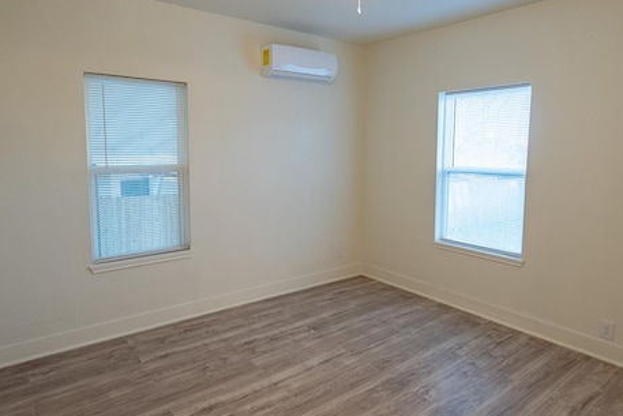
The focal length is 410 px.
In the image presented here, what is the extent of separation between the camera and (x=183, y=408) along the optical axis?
241cm

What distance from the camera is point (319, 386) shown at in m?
2.60

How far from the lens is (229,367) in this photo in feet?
9.28

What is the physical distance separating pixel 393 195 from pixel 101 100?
283 centimetres

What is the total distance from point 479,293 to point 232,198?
235 centimetres

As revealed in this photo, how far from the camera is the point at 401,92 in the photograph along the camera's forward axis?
13.6 ft

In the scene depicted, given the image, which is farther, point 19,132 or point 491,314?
point 491,314

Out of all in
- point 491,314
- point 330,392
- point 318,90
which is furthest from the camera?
point 318,90

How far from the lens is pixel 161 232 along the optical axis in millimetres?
3488

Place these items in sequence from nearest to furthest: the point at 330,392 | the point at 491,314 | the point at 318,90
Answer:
1. the point at 330,392
2. the point at 491,314
3. the point at 318,90

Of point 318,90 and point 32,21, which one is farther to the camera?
point 318,90

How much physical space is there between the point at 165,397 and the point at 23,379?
973 mm

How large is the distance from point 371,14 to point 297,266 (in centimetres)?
248

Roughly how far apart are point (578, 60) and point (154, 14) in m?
3.13

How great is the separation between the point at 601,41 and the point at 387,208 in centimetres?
238

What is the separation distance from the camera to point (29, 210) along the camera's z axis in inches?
112

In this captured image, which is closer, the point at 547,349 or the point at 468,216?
the point at 547,349

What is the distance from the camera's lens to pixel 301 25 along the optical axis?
372 cm

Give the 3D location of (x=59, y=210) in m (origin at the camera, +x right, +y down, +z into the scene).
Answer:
(-1.75, 0.01, 2.95)

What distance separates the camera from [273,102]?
3.88m

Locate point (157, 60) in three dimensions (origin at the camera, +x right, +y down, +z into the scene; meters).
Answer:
(-1.19, -1.14, 3.20)

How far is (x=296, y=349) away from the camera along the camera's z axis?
3063 mm

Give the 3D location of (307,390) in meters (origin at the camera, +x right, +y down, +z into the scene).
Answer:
(-0.02, 1.10, 2.56)
